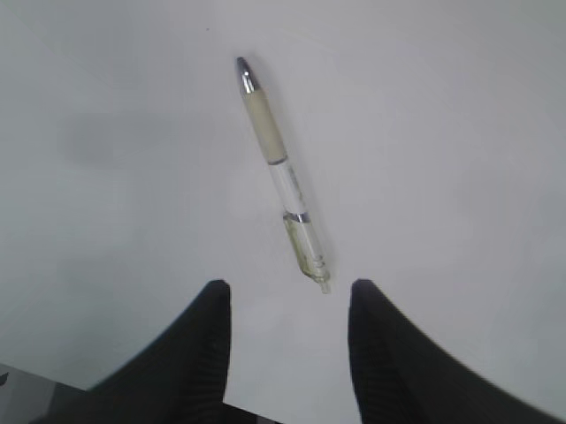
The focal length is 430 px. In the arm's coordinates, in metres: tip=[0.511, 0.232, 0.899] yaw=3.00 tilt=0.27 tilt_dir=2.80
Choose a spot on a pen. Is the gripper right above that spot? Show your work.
Pen: pixel (280, 172)
Going straight down, the gripper lands at: (226, 162)
Error right in the image ≈ 0.027 m
Error up in the image ≈ -0.004 m
Image right, in the arm's axes = (cos(yaw), sin(yaw)) = (cos(3.00), sin(3.00)) = (-0.990, 0.141)
Image up, in the arm's axes = (-sin(yaw), cos(yaw)) = (-0.141, -0.990)
Move = error right × image right + error up × image up = 0.027 × (-0.990, 0.141) + (-0.004) × (-0.141, -0.990) = (-0.026, 0.008) m
Target = tip + move = (0.511, 0.232) + (-0.026, 0.008) = (0.485, 0.240) m
Length of the move = √((-0.026)² + 0.008²) = 0.027 m
Lined up (within 0.02 m)? 0.027 ≥ 0.02, so no
